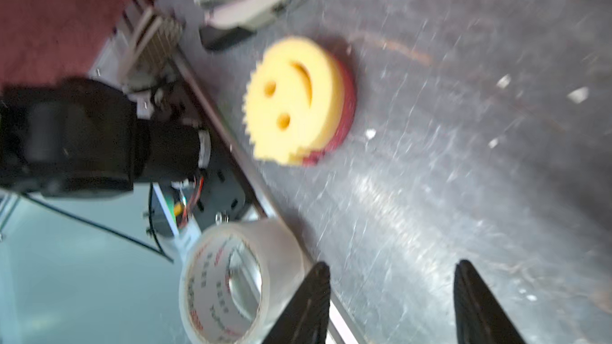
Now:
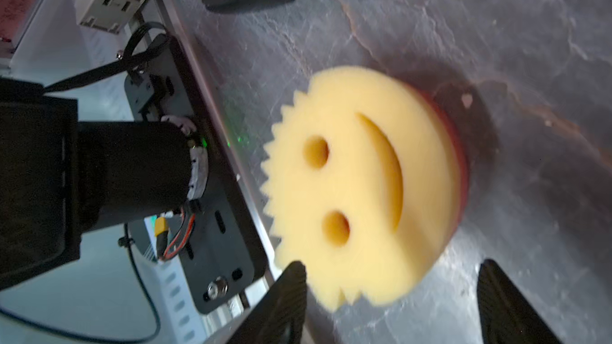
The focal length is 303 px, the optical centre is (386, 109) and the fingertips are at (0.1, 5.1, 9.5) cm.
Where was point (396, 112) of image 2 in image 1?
[305, 53]
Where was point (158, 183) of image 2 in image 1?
[180, 153]
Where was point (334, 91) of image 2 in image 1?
[276, 55]
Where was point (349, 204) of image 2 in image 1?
[287, 107]
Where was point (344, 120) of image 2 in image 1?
[282, 67]
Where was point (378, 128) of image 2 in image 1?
[299, 65]
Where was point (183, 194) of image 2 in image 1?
[195, 163]
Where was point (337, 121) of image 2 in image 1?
[278, 69]
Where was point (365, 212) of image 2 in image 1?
[296, 107]
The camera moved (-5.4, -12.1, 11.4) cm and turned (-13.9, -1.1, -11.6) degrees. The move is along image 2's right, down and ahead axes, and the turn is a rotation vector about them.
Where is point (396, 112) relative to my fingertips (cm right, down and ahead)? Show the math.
Match in image 1: (305, 53)
Lens distortion: small
Corrected for the turn = (305, 53) rotated by (13.9, 1.1, 11.6) degrees = (326, -44)
Shift in y = -44 - 112 = -156 px
Pixels from centre = -44 - 109 = -153 px
Depth = (focal length · move down - pixels from centre · move ahead) / shift = (303 · (-12.1) - (-153) · 11.4) / (-156) = (-3666.3 - (-1744.2)) / (-156) = -1922.1 / (-156) = 12.3 cm
Right of the camera = (x - centre x) · depth / focal length = (396 - 386) · 12.3 / 303 = 0.4 cm
Down from the camera = (y - centre y) · depth / focal length = (112 - 109) · 12.3 / 303 = 0.1 cm
Offset = (right, down, depth) - fingertips = (0.4, 0.1, 12.3) - (0.1, 5.1, 9.5) = (0.3, -5.0, 2.8) cm
Would closing now pinch that exact spot? no
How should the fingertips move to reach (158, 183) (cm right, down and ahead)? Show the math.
Match in image 1: (180, 153)
Lens distortion: small
Corrected for the turn = (180, 153) rotated by (13.9, 1.1, 11.6) degrees = (189, 38)
Shift in y = 38 - 183 = -145 px
Pixels from centre = 38 - 109 = -71 px
Depth = (focal length · move down - pixels from centre · move ahead) / shift = (303 · (-12.1) - (-71) · 11.4) / (-145) = (-3666.3 - (-809.4)) / (-145) = -2856.9 / (-145) = 19.7 cm
Right of the camera ≈ -14.8 cm
Down from the camera ≈ 4.5 cm
Offset = (right, down, depth) - fingertips = (-14.8, 4.5, 19.7) - (0.1, 5.1, 9.5) = (-14.9, -0.6, 10.2) cm
Would closing now pinch that exact spot? no
